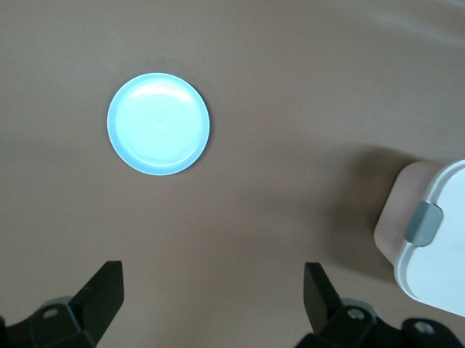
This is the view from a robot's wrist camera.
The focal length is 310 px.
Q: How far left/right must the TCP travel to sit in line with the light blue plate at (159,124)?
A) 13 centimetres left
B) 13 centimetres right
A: A
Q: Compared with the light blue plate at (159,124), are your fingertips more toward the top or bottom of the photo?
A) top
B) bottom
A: B
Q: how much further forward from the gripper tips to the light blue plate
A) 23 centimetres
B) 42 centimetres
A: B
